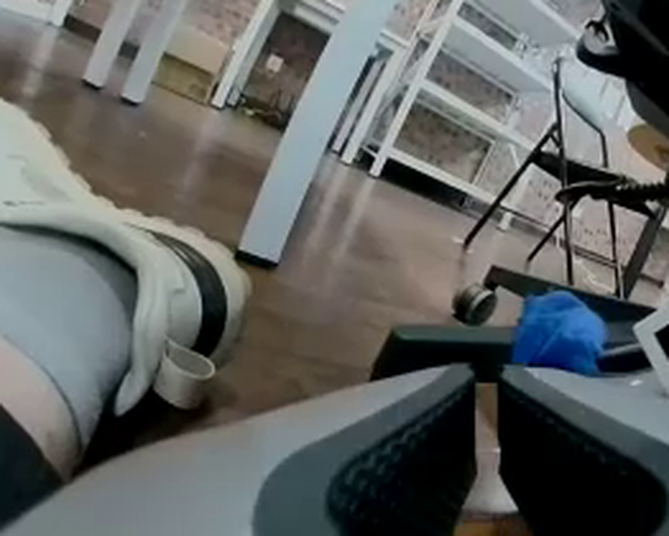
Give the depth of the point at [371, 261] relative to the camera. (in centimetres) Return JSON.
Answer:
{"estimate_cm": 71.0}
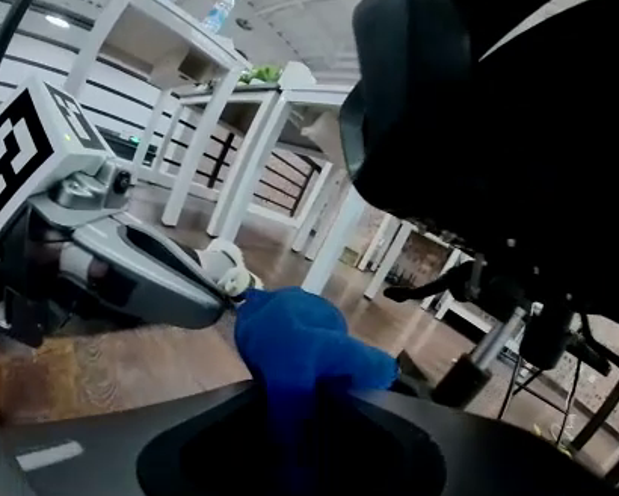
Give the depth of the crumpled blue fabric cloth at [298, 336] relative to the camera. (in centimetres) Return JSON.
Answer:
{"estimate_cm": 9.3}
